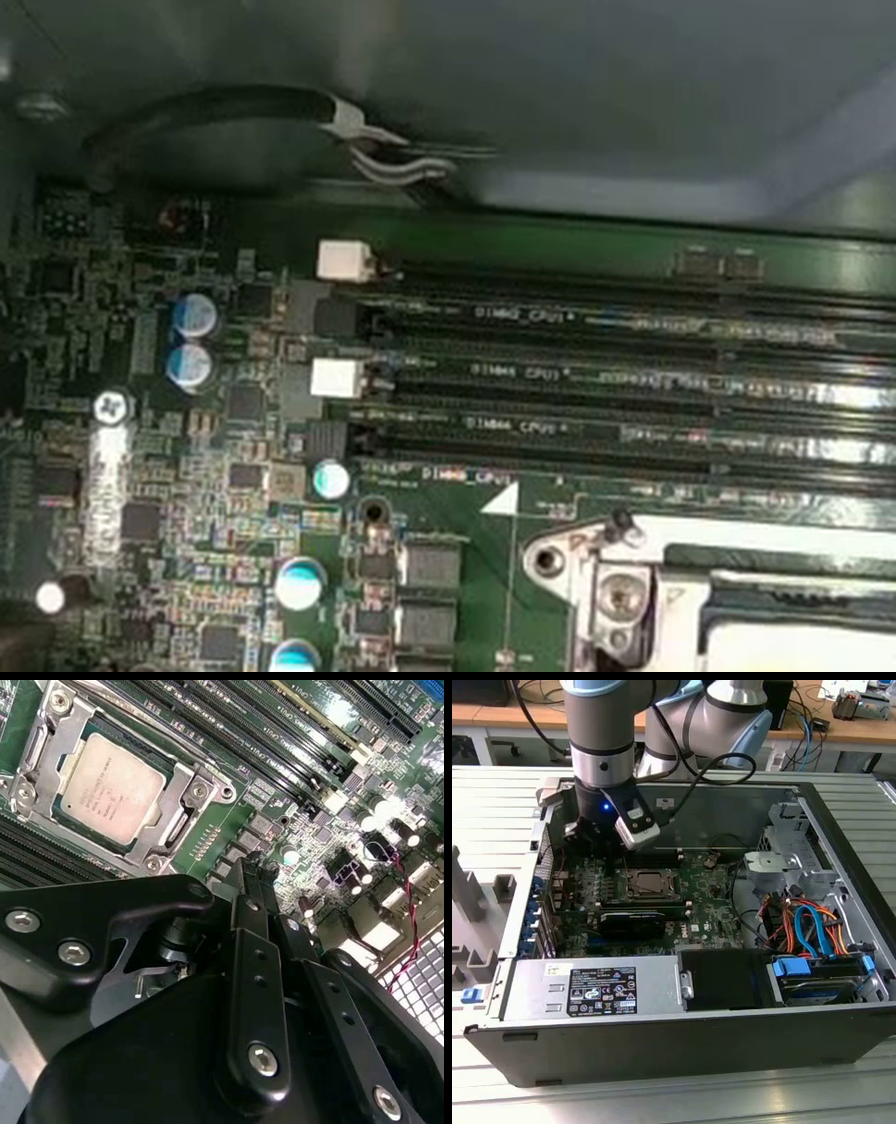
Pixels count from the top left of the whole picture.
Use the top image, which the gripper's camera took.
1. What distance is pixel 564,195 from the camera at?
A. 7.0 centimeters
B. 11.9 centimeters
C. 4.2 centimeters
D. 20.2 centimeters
D. 20.2 centimeters
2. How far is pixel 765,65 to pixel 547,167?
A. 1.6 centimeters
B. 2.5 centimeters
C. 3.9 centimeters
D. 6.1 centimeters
D. 6.1 centimeters
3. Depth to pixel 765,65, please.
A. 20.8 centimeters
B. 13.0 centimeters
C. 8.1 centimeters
B. 13.0 centimeters
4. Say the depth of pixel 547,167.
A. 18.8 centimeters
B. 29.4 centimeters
A. 18.8 centimeters
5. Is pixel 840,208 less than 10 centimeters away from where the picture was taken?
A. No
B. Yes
A. No
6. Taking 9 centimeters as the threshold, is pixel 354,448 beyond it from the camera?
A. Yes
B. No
A. Yes
